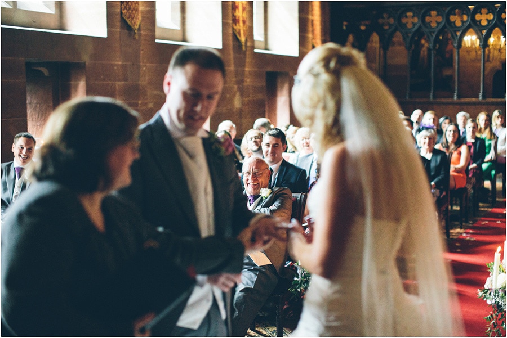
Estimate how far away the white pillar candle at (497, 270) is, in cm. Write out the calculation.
Edges: (498, 246), (494, 288)
Actual size ~ 25.1 cm
Size in pixels = sqrt((498 - 494)**2 + (288 - 246)**2) = 42 px
Focal length ~ 580 px
Distance from the camera = focal length * actual size / size in pixels = 580 * 25.1 / 42 = 346.6 cm
